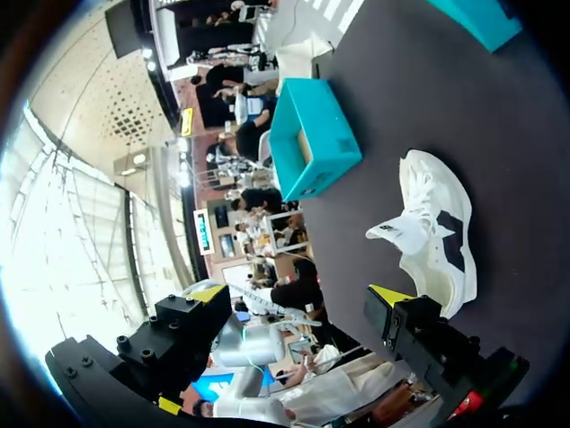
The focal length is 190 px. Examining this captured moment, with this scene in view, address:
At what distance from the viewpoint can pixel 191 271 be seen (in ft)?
20.020

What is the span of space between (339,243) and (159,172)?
6.562 metres

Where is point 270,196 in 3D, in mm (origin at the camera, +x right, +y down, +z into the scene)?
(-248, -293, 3151)

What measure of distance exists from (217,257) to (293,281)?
4520mm

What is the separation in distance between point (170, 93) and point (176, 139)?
1721mm

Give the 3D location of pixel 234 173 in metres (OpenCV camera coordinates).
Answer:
(-1.429, -1.144, 5.101)

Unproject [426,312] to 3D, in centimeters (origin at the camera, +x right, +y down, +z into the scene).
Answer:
(6.1, 4.3, 5.7)

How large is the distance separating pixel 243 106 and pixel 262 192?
1.500 metres

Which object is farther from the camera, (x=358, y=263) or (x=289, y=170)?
(x=289, y=170)

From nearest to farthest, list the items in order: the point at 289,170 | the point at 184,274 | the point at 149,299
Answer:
the point at 289,170 → the point at 149,299 → the point at 184,274

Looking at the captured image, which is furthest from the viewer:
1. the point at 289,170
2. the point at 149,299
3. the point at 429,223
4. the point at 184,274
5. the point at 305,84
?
the point at 184,274

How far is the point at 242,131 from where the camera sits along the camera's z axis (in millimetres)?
1748

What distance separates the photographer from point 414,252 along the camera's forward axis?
0.590ft

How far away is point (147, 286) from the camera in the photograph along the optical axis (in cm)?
457.1

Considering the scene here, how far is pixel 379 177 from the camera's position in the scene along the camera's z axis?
399 millimetres

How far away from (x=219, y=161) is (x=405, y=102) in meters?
4.861

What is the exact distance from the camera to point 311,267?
8.429 feet

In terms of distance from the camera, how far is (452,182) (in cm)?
19.7

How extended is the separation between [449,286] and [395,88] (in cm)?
37.0

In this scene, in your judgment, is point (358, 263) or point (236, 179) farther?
point (236, 179)

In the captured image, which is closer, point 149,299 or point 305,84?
point 305,84

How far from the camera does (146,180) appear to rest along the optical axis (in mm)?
5020

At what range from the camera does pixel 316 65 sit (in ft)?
3.728
